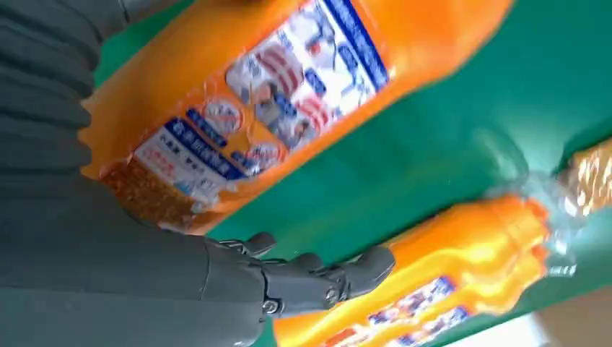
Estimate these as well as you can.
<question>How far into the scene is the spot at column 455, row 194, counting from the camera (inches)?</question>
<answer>around 11.0 in</answer>
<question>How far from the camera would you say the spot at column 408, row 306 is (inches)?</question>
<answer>around 11.7 in</answer>
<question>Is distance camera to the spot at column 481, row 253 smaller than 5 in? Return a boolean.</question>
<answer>false</answer>
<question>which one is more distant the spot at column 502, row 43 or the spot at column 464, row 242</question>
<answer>the spot at column 464, row 242</answer>
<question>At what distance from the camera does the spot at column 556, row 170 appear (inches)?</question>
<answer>around 11.4 in</answer>
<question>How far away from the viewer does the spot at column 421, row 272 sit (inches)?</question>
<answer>around 10.9 in</answer>
